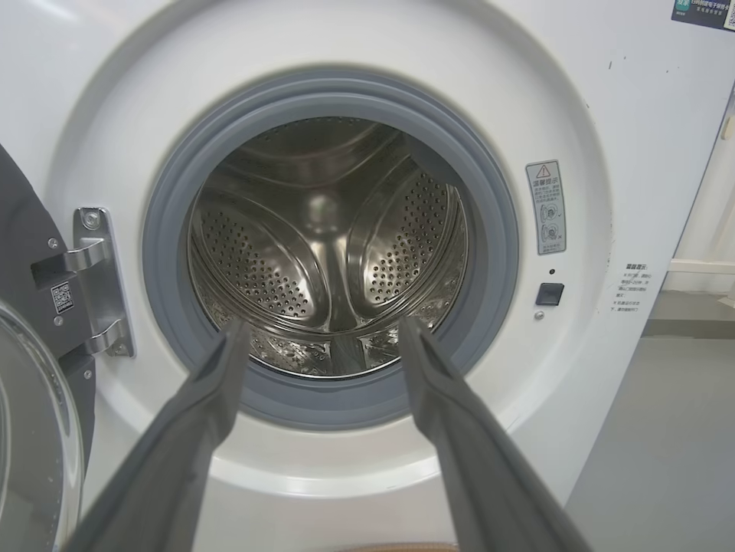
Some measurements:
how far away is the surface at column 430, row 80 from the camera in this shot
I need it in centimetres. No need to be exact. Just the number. 29
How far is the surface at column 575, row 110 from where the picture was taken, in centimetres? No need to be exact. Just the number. 31
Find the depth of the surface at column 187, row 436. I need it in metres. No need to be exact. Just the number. 0.07
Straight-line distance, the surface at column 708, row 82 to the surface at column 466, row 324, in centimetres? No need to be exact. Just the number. 27
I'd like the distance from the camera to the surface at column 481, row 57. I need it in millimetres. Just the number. 292
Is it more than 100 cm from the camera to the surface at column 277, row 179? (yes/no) No
